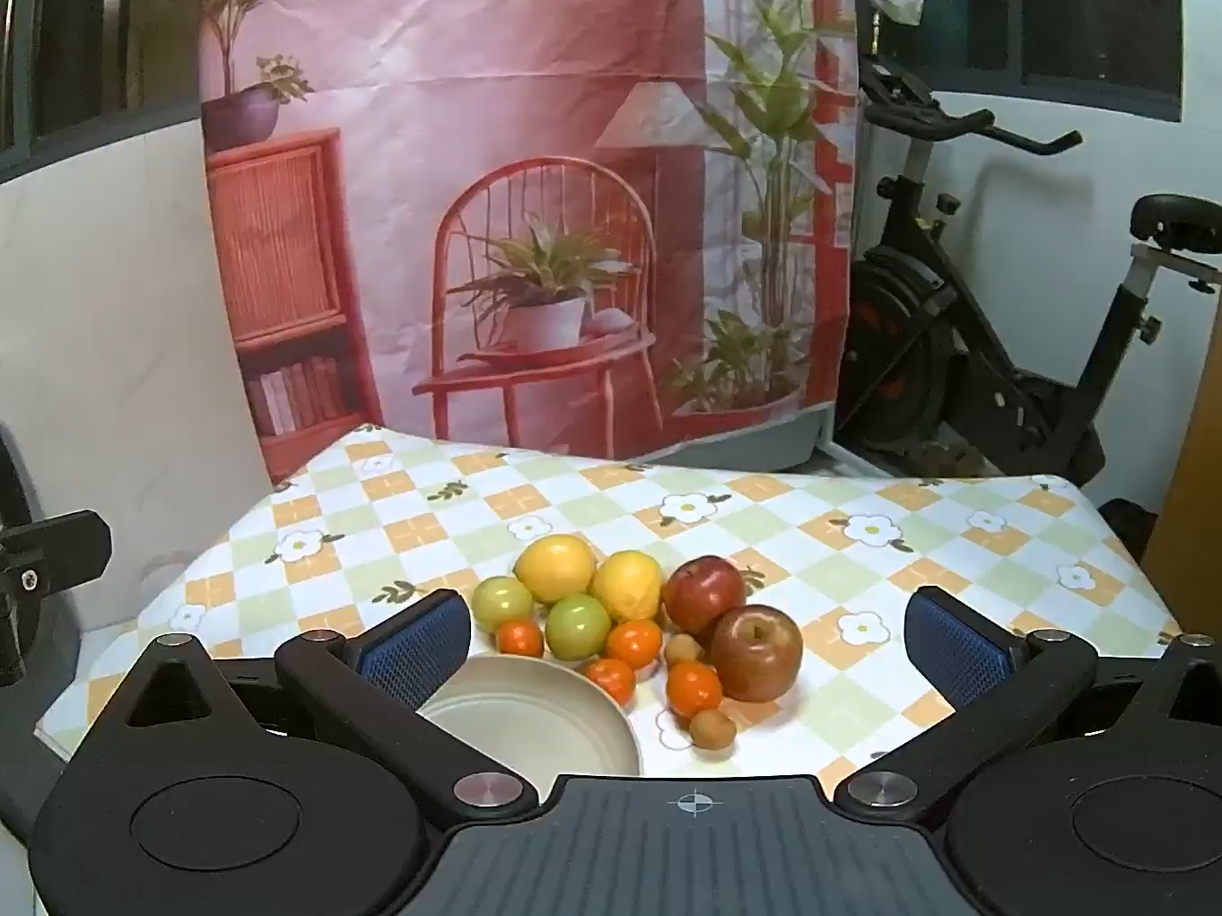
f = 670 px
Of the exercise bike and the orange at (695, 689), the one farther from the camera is the exercise bike.
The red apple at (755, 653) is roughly 5.9cm across.
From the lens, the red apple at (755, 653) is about 40.7cm away.
